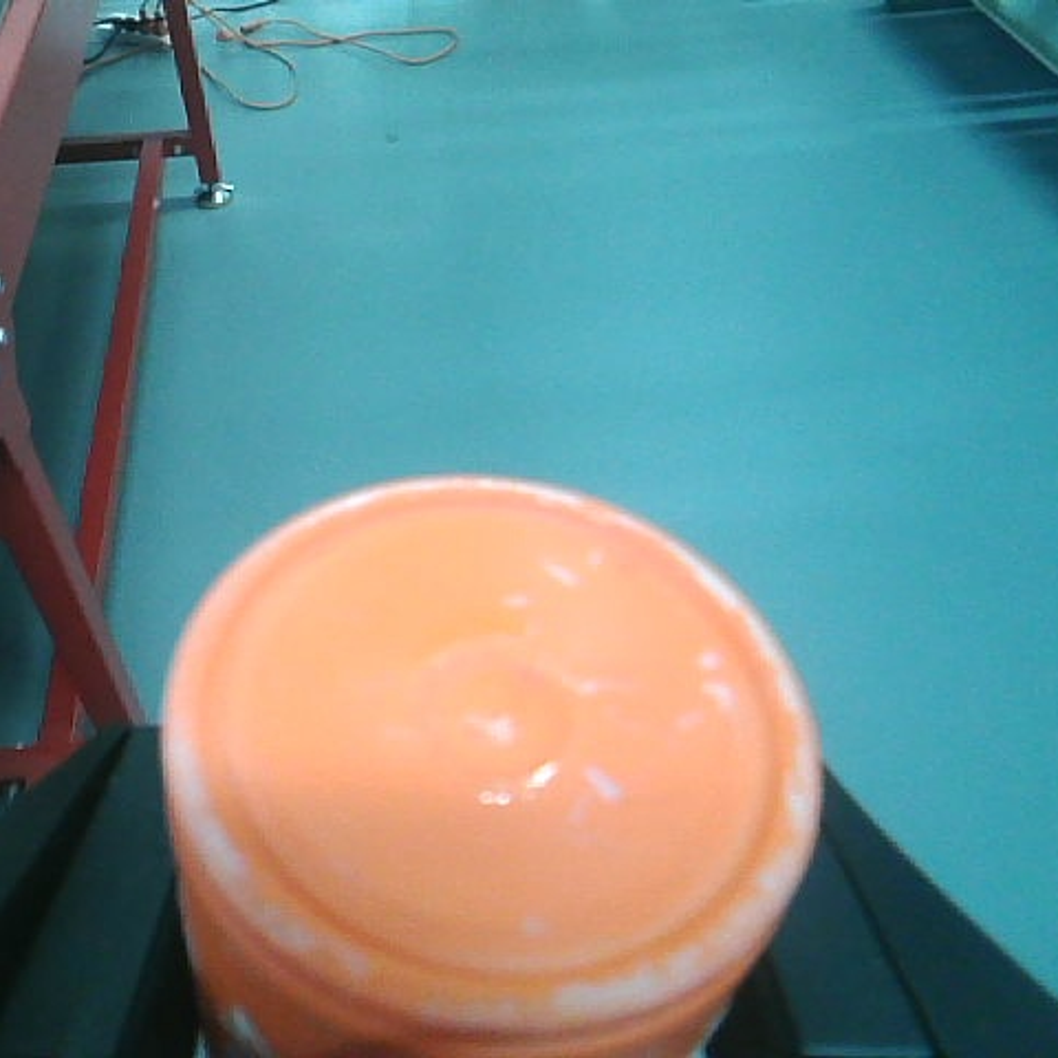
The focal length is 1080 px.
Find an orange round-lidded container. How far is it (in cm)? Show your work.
Location: (490, 739)
Edge pixels: (164, 768), (821, 768)
Size in pixels = 821 - 164 = 657 px
Actual size ~ 5.1 cm
Distance from the camera = focal length * actual size / size in pixels = 1080 * 5.1 / 657 = 8.4 cm
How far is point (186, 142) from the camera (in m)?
2.129
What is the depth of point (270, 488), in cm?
161.0
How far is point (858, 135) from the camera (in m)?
2.222
